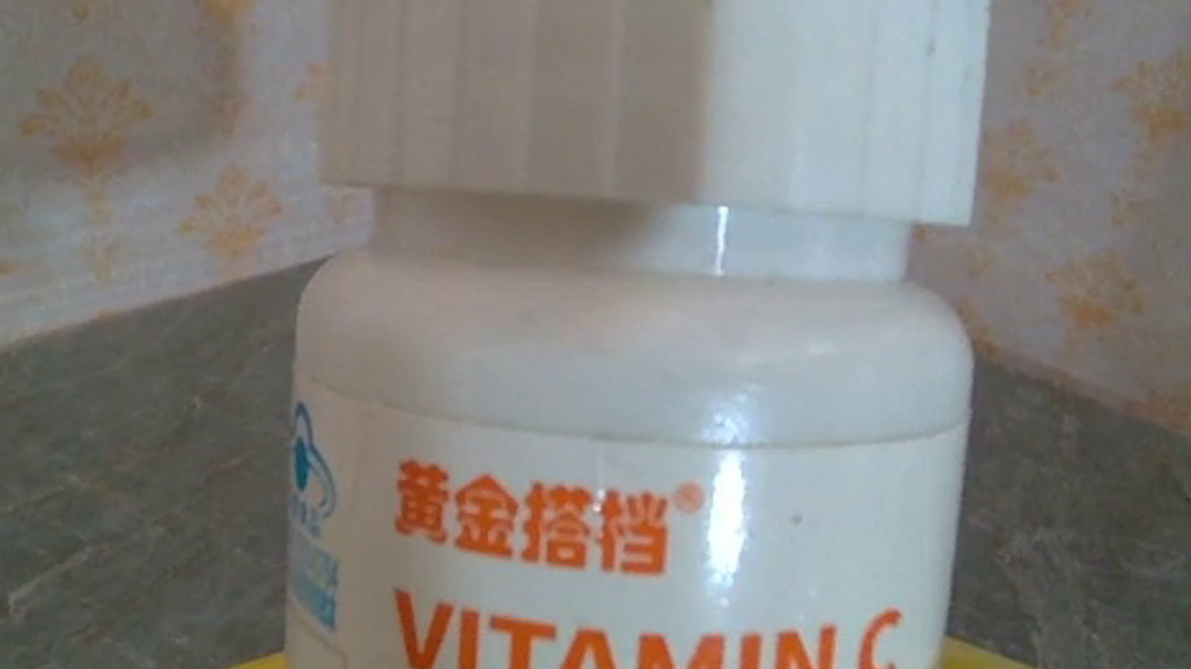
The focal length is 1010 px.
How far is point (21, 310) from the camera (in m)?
0.46
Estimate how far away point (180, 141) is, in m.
0.49
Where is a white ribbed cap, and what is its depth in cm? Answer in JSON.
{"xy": [658, 39], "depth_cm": 4.7}
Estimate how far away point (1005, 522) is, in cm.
43.8
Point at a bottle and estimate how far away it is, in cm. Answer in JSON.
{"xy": [630, 440], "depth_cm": 4.7}
